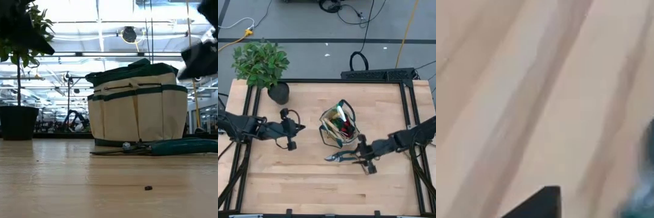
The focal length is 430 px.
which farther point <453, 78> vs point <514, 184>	point <453, 78>
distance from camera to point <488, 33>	30.5 centimeters
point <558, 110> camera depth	25.9 centimeters
